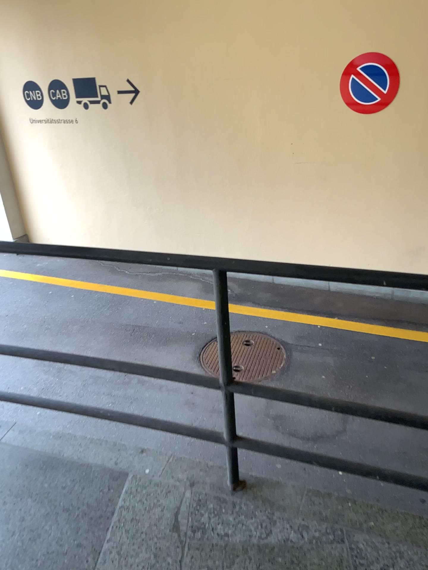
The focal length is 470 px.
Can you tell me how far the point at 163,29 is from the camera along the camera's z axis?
466 centimetres

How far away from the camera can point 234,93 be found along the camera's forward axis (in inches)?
183

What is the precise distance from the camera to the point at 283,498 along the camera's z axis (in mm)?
1724

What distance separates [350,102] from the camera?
13.6ft

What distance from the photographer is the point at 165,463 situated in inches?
75.2

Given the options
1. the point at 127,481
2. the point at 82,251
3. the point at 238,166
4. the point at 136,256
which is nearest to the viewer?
the point at 136,256

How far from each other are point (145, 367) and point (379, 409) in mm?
780

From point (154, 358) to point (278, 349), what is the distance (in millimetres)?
1108

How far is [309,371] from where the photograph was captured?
3785mm

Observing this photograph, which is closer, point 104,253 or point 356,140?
point 104,253

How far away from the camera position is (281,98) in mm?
4449

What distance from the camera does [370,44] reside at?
3.94 meters

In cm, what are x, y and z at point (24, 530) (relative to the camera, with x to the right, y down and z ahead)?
(-66, 89, 166)

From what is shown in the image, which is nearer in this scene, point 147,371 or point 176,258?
point 176,258

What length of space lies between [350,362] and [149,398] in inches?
65.4

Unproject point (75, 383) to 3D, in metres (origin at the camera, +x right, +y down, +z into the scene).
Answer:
(-1.09, 0.83, 3.75)

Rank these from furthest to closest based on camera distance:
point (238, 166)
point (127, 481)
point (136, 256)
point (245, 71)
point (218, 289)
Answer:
point (238, 166), point (245, 71), point (127, 481), point (136, 256), point (218, 289)

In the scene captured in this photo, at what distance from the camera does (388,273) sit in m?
1.29

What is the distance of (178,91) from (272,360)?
2934 millimetres

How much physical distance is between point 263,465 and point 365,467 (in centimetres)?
113

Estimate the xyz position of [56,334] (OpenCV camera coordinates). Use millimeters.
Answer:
(-1543, 542, 4621)

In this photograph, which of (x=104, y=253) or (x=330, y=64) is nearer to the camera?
(x=104, y=253)

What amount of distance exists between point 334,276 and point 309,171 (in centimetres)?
357
